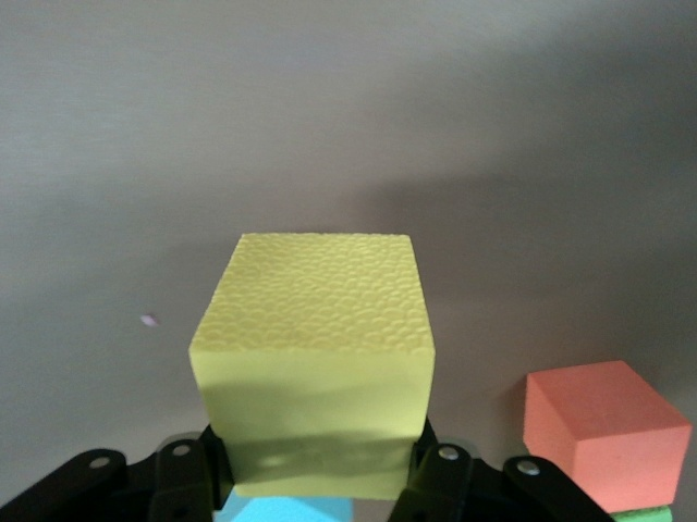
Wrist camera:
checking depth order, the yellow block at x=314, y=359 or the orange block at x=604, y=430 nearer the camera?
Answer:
The yellow block
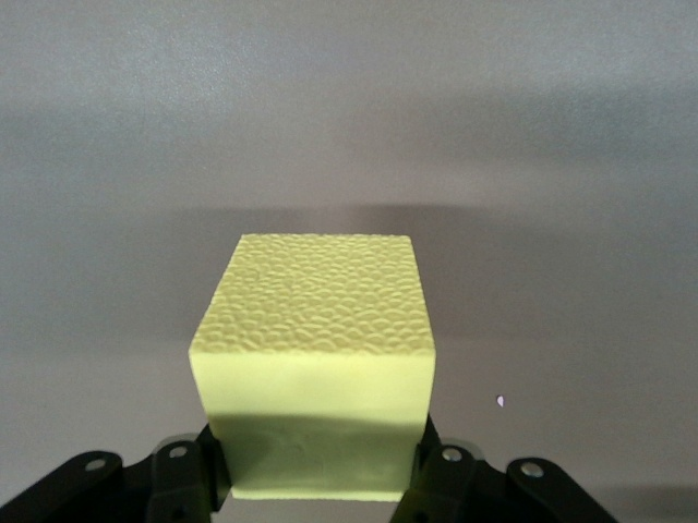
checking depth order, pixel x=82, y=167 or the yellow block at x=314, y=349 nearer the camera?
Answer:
The yellow block at x=314, y=349
